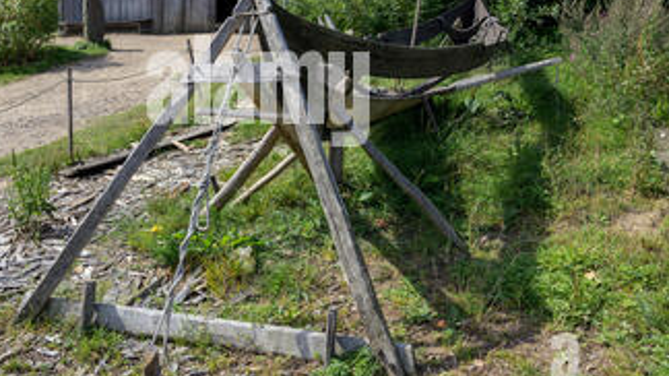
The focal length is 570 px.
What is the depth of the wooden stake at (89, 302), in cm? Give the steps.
Opposite edges: (90, 280), (86, 330)
Physical size ≈ 25.8 cm
Size in pixels = √((90 - 86)² + (330 - 280)²) = 50 px
Depth = focal length × physical size / size in pixels = 570 × 25.8 / 50 = 294.1 cm
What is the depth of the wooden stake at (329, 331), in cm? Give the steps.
Opposite edges: (332, 306), (329, 363)
Physical size ≈ 26.1 cm
Size in pixels = √((332 - 329)² + (363 - 306)²) = 57 px
Depth = focal length × physical size / size in pixels = 570 × 26.1 / 57 = 261.0 cm
